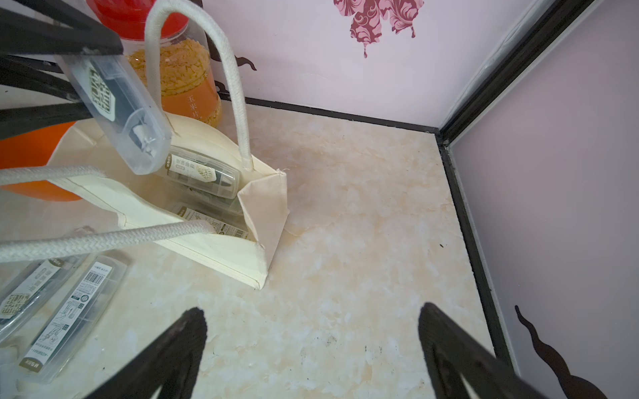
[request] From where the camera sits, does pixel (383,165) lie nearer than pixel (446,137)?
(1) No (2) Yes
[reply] (2)
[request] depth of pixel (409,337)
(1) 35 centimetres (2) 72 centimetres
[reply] (1)
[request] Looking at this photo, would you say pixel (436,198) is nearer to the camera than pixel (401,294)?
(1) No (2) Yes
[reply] (1)
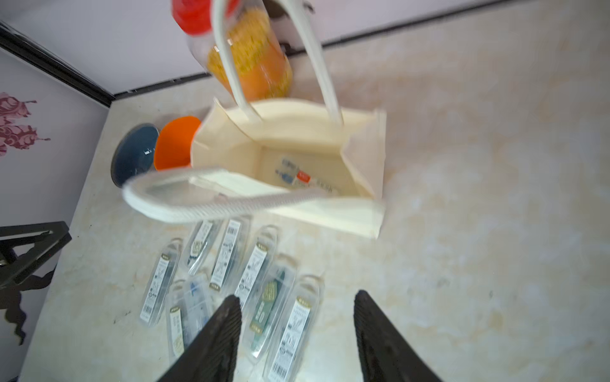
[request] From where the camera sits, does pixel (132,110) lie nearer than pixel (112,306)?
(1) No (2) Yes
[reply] (1)
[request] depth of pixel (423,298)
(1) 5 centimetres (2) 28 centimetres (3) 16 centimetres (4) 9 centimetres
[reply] (2)
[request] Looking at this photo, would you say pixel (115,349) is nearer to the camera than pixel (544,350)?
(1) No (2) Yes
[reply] (1)
